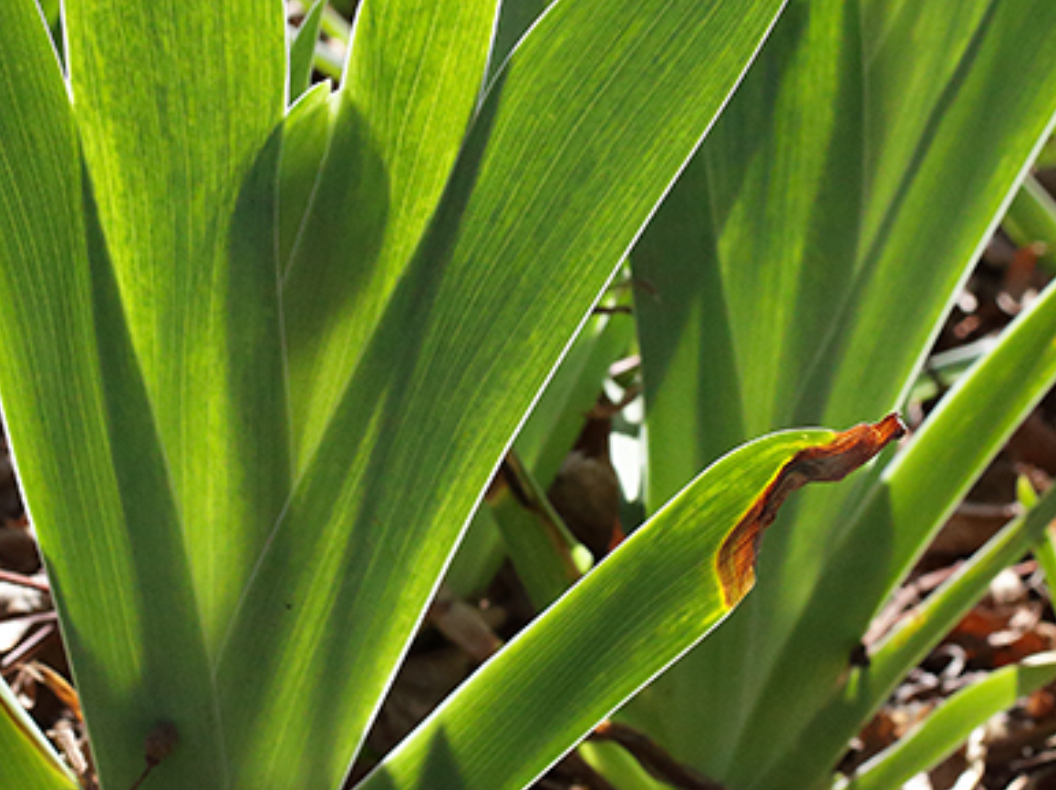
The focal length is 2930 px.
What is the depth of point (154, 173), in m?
0.528
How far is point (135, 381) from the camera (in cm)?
54.2
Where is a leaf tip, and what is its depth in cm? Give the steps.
Location: (783, 482)
Edges: (718, 572), (893, 411)
Span in pixels = √((893 - 718)² + (572 - 411)²) = 238 px
Actual span ≈ 4.4 cm
Depth = focal length × actual span / span in pixels = 2930 × 4.4 / 238 = 54.2 cm
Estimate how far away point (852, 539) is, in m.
0.648
